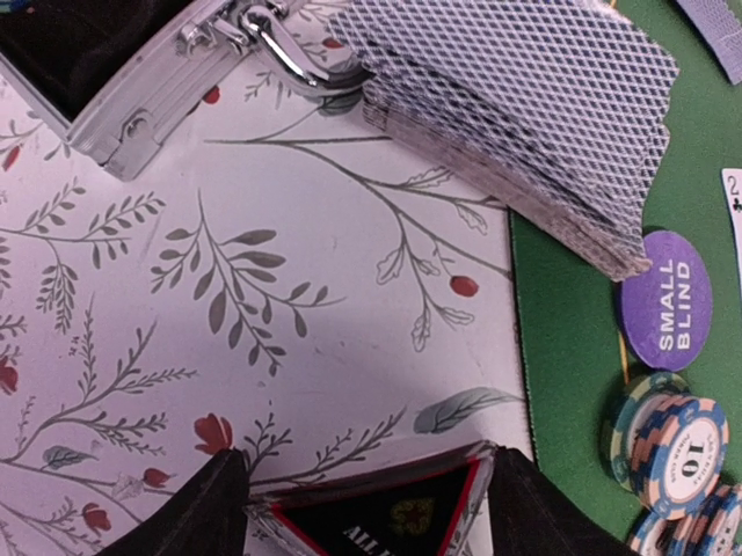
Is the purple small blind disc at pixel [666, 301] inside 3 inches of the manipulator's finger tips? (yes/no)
no
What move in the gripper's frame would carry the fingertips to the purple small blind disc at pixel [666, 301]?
3.8 inches right / 1.4 inches up / 1.0 inches forward
